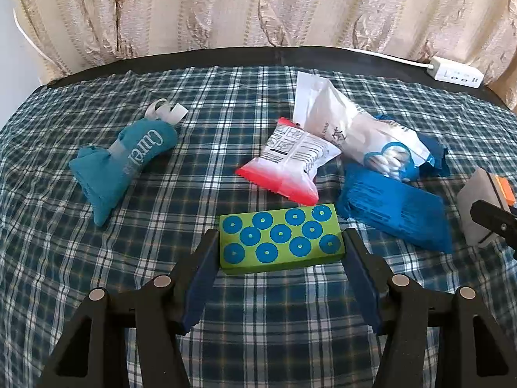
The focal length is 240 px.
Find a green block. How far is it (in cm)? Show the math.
Location: (289, 238)
Edge pixels: (277, 209), (283, 269)
Apparent size = √((283 − 277)² + (269 − 209)²) = 60 px
Actual size ≈ 3.0 cm
Depth = focal length × actual size / apparent size = 240 × 3.0 / 60 = 12.0 cm
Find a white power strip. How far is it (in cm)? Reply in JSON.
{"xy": [445, 70], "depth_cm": 38.7}
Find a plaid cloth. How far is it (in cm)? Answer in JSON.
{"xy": [280, 336], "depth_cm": 11.8}
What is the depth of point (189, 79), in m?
0.30
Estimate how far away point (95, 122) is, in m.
0.24
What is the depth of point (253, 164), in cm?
18.6
